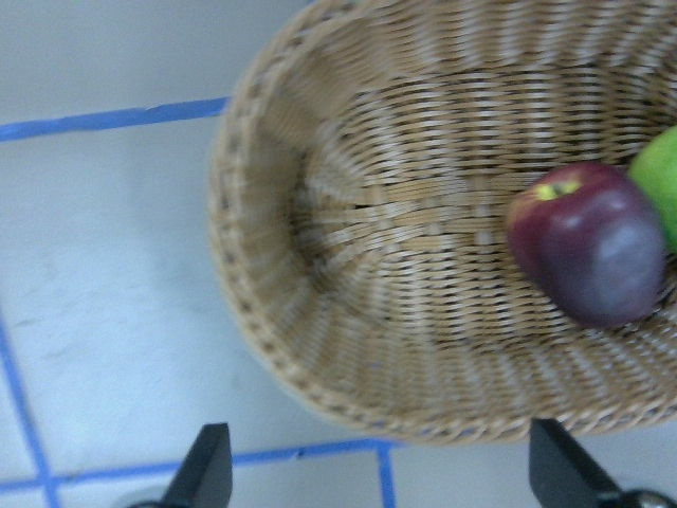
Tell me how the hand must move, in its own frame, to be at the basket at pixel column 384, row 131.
right 1.2 centimeters, up 11.6 centimeters, forward 14.1 centimeters
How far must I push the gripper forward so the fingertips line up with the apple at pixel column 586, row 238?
around 8.3 centimeters
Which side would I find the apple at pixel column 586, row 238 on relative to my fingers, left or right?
right
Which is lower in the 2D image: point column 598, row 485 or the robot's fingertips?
point column 598, row 485
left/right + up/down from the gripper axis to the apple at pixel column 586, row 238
right 10.6 centimeters, up 5.8 centimeters
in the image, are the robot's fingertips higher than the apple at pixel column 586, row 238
no
